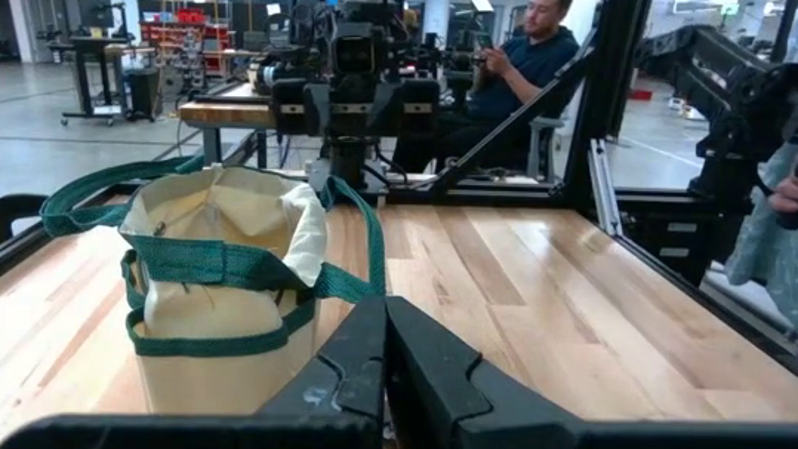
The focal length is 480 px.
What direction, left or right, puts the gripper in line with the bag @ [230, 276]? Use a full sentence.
With respect to the fingers, the bag @ [230, 276] is located on the left.

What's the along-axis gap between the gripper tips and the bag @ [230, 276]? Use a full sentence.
Along the tool axis, the bag @ [230, 276] sits beyond the tool tip by 10.1 cm.

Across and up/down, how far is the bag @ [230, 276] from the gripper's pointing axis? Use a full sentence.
To center the bag @ [230, 276] on the tool axis, the gripper moves 6.0 cm to the left and 3.2 cm down.

